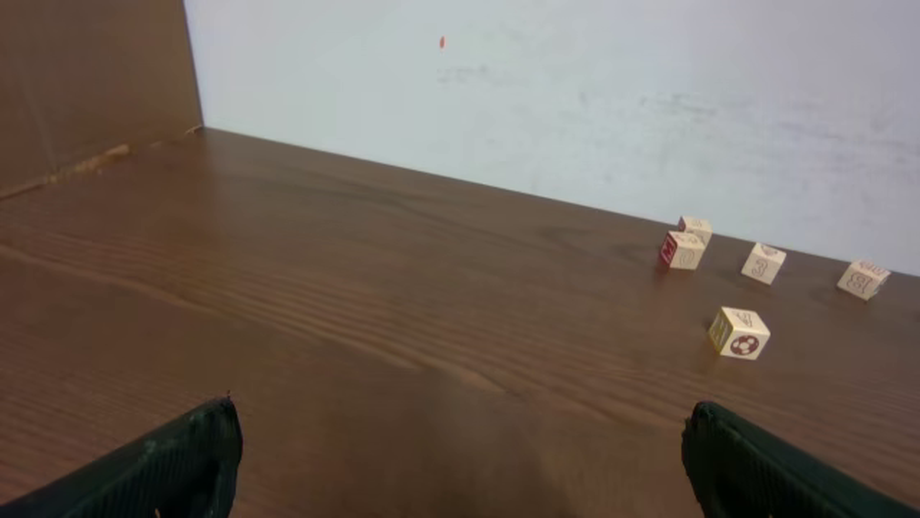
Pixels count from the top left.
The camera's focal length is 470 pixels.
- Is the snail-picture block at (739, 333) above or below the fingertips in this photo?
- above
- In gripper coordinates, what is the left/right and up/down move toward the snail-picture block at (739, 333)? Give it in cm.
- 22.2 centimeters to the right, then 14.4 centimeters down
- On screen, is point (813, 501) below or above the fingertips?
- below
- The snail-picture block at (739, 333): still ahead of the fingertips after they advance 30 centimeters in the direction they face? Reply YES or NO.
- NO
